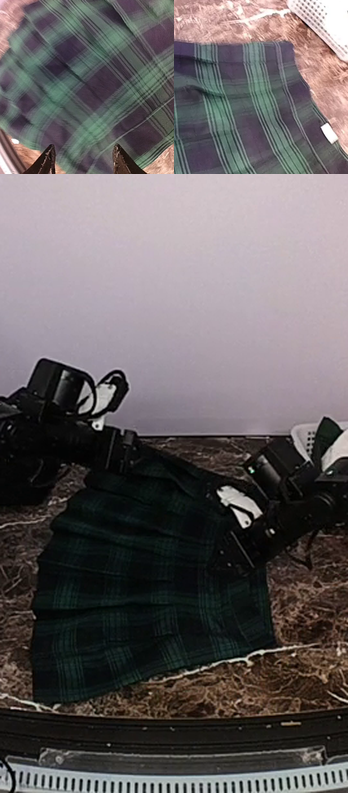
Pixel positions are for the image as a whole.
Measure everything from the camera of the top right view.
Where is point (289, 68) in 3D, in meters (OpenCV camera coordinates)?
(0.051, -0.032, 0.386)

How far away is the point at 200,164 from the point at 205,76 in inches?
5.22

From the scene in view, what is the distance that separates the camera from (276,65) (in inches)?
14.84

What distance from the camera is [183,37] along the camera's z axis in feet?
1.171

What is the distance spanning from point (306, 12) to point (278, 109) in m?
0.226

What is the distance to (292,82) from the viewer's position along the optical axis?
0.379 metres

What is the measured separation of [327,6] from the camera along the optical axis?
1.248 feet

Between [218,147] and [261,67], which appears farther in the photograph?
[261,67]

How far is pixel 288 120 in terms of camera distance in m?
0.347

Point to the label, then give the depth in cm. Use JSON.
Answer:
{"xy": [328, 133], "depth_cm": 36.7}

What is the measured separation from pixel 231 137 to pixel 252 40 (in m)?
0.194

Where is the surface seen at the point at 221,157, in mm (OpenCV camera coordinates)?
(-52, 97, 282)

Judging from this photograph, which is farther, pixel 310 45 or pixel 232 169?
pixel 310 45

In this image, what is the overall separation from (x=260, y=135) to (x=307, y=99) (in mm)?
114

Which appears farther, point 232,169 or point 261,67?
point 261,67

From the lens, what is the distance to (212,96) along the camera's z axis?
314 millimetres

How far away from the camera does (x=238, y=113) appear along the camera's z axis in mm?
318

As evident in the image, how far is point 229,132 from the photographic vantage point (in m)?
0.300
